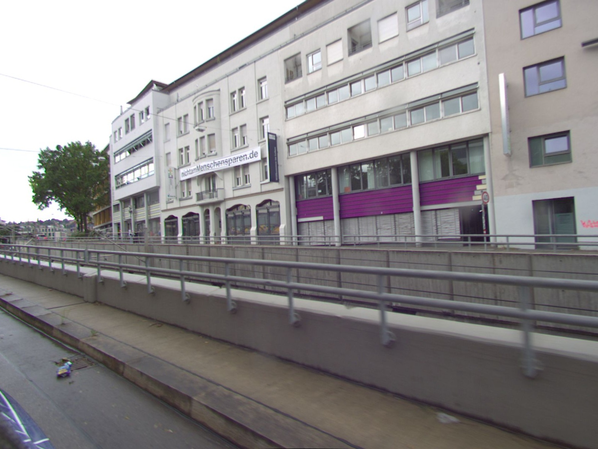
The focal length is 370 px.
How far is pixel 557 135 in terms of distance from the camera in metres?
18.5

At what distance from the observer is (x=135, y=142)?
49.4 metres

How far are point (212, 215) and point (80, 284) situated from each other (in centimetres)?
3030

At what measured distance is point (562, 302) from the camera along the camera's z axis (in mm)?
8727

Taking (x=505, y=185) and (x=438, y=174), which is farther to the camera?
(x=438, y=174)

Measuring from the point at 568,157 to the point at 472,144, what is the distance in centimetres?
509

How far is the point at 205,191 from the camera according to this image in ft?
127

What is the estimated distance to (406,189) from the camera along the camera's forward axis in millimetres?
24500

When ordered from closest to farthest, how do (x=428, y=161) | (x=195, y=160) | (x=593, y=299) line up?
(x=593, y=299)
(x=428, y=161)
(x=195, y=160)

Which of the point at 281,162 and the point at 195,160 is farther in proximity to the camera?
the point at 195,160

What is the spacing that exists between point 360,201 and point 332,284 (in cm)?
1438

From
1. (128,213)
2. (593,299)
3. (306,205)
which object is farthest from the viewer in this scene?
(128,213)

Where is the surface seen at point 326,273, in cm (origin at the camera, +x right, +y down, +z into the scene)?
(99, 174, 1352)

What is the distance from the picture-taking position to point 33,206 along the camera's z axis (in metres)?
78.3

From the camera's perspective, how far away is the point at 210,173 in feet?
120

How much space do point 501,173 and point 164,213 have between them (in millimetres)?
35925

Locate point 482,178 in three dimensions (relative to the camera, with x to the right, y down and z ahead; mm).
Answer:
(10604, -2564, 21309)

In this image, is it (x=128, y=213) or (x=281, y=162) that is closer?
(x=281, y=162)

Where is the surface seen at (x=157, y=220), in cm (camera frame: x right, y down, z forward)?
(-1838, -43, 4899)

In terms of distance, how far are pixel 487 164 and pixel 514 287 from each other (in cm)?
1327

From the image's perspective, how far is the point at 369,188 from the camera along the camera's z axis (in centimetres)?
2696

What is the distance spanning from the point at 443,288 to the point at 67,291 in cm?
954

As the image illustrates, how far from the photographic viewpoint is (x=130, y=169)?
5048 cm
